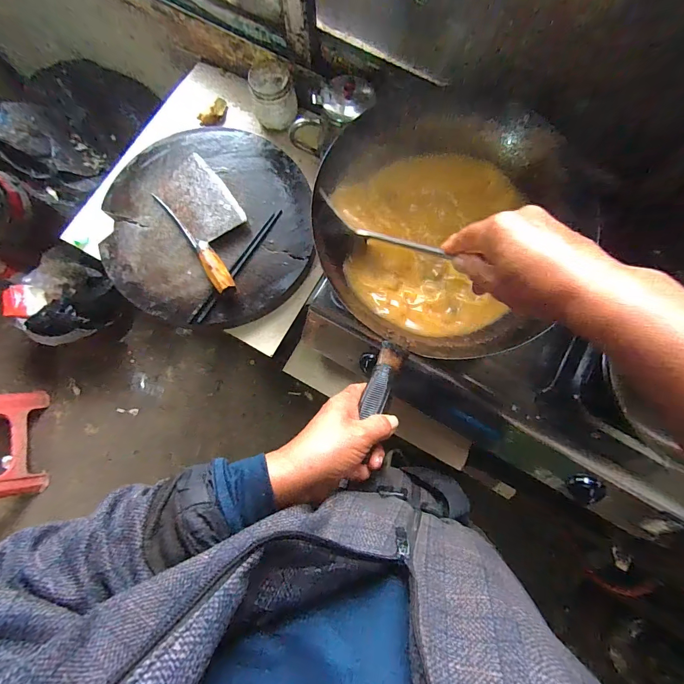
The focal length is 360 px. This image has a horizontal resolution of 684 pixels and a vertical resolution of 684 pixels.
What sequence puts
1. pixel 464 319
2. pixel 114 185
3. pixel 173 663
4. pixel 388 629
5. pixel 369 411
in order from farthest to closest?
pixel 114 185
pixel 464 319
pixel 369 411
pixel 388 629
pixel 173 663

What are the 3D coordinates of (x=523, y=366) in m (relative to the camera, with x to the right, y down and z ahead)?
(0.300, 0.040, 0.599)

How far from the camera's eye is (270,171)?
2.113 feet

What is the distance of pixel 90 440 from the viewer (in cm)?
133.2

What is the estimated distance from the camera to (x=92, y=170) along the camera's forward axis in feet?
3.196

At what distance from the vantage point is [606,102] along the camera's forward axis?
20.23 inches

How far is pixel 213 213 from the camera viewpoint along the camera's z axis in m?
0.616

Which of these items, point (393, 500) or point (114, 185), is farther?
point (114, 185)

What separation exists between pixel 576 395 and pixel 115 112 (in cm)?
129.0

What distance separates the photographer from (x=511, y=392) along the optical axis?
606mm

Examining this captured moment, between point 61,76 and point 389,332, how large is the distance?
3.566ft

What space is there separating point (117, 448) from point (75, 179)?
91.6cm

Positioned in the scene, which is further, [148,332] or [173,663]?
[148,332]

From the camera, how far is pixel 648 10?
0.443 m

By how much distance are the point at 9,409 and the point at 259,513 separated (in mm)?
1408

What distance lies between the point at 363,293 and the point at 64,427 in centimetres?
137.1

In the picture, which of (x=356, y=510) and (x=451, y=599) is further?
(x=356, y=510)

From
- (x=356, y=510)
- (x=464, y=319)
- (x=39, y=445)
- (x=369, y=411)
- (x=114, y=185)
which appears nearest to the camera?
(x=356, y=510)

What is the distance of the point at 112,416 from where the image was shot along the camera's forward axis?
1.360 metres

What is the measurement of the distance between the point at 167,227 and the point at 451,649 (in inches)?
26.07

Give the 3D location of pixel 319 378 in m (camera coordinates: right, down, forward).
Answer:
(-0.043, 0.072, 0.705)

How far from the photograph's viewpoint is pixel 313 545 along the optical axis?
0.231 metres

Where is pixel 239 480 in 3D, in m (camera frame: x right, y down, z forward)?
(-0.087, 0.117, 0.307)
